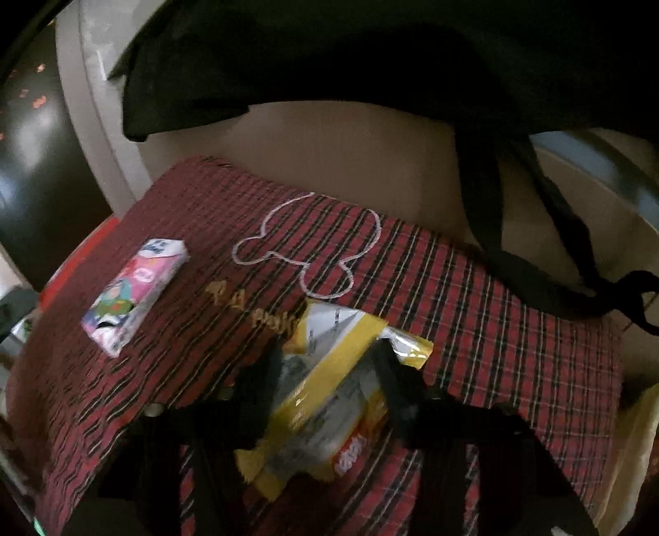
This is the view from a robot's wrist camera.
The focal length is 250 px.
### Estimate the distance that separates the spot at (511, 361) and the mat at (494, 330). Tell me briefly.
Around 0.024m, point to point.

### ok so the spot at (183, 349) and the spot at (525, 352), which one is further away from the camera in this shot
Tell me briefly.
Probably the spot at (183, 349).

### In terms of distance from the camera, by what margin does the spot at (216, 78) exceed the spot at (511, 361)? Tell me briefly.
Approximately 0.059m.

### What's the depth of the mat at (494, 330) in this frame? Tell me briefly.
The mat at (494, 330) sits about 0.132m away.

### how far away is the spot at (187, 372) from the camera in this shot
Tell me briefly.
Estimated at 0.133m.

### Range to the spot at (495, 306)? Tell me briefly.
Maybe 0.142m.

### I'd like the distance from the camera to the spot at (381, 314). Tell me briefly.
The camera is 0.150m from the spot at (381, 314).

